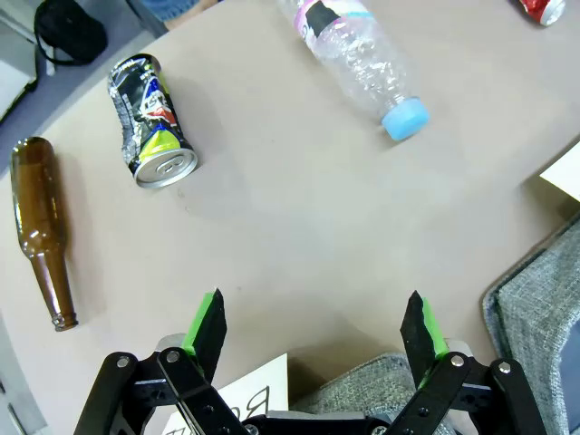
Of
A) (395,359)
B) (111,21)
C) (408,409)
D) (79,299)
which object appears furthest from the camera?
(111,21)

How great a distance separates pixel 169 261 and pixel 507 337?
279mm

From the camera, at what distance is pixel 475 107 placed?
23.4 centimetres

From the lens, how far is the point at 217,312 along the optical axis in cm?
12.9

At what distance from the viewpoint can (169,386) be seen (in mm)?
85

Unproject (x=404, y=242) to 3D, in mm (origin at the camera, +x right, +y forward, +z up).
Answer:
(80, 235, -7)

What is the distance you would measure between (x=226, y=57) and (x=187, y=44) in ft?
0.173

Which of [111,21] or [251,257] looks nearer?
[251,257]

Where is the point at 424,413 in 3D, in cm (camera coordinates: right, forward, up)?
(3.2, 7.0, -4.5)

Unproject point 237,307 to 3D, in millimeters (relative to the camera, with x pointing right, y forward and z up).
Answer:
(-46, 250, -58)

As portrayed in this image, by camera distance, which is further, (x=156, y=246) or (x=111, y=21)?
(x=111, y=21)

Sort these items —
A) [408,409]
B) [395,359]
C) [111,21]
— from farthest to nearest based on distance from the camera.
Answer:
[111,21], [395,359], [408,409]

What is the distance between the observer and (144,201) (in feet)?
0.895

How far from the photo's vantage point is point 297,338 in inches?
9.50

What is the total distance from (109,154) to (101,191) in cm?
3.8

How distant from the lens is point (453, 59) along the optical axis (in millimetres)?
239

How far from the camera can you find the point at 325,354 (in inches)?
9.33

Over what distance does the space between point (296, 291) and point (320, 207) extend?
6.6cm

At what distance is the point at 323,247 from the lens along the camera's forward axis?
0.804ft

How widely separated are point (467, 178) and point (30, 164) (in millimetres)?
418

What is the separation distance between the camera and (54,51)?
4.229ft

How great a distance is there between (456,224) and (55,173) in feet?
1.328
